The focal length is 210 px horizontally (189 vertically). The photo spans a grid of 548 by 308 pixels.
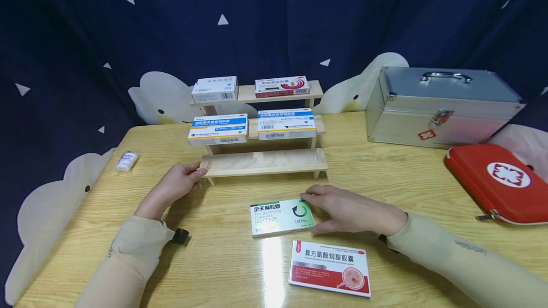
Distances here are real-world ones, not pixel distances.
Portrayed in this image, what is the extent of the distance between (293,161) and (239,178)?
0.140 meters

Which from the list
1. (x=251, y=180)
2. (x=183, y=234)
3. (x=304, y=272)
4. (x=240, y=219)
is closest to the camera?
(x=304, y=272)

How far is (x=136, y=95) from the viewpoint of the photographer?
61.4 centimetres

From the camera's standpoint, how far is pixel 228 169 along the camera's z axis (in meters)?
0.471

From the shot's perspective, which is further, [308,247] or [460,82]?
[460,82]

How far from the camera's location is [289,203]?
1.426ft

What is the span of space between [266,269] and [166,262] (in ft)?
0.631

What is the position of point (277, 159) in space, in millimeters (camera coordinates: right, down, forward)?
(13, 15, 482)

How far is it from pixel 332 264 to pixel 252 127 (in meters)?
0.345

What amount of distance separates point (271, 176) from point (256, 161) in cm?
5.6

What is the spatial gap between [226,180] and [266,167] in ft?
0.369

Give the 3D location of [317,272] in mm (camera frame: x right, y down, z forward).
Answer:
(76, 223, 344)

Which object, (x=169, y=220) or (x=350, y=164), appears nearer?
(x=169, y=220)

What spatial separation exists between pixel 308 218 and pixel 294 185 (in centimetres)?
9.5

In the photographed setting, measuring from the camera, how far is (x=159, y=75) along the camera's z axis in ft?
1.776

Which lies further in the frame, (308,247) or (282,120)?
(282,120)

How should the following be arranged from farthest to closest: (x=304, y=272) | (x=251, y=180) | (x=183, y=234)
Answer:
(x=251, y=180) → (x=183, y=234) → (x=304, y=272)

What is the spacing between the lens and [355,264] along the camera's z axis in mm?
349

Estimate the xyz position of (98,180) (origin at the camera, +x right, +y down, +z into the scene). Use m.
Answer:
(-0.455, 0.079, 0.540)

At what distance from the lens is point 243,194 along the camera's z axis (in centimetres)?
48.1

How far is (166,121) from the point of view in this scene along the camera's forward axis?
66.3 cm

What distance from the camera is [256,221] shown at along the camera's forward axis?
414 millimetres

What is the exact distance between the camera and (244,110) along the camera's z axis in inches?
25.02
